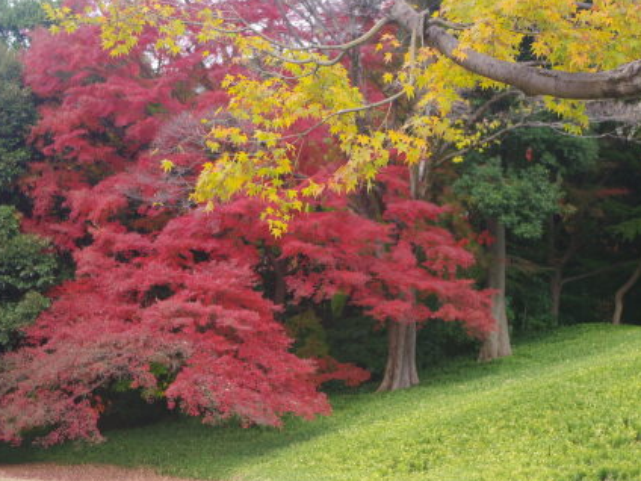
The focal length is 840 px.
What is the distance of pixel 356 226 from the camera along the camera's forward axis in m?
14.3

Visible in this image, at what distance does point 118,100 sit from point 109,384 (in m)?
5.15

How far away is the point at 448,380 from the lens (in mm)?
17321

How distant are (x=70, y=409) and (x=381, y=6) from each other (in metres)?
9.29

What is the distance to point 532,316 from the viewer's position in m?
21.9

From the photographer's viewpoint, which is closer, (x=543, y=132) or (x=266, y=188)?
(x=266, y=188)

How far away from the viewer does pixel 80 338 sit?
12965mm

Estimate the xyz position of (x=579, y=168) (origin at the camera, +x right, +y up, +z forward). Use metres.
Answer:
(5.75, 1.59, 18.44)

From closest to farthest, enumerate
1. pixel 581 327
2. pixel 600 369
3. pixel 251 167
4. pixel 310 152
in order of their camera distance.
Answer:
1. pixel 251 167
2. pixel 600 369
3. pixel 310 152
4. pixel 581 327

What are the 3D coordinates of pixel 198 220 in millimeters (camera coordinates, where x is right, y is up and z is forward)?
(-1945, 328, 13501)

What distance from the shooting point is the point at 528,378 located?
1450 cm

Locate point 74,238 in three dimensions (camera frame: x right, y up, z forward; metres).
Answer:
(-4.56, 0.04, 15.74)

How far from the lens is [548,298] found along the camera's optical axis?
22234 millimetres

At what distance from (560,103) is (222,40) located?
5930 millimetres

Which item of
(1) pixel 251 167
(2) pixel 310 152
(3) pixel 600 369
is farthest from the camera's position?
(2) pixel 310 152

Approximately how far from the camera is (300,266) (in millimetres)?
16308

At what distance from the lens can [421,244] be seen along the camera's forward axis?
15.7 metres

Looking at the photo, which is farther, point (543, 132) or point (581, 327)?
point (581, 327)

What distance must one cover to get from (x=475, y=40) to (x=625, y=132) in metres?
16.1

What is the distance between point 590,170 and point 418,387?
8233mm

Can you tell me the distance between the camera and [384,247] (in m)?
17.2

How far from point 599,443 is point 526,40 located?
714 cm

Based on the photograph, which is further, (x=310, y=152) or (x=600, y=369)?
(x=310, y=152)
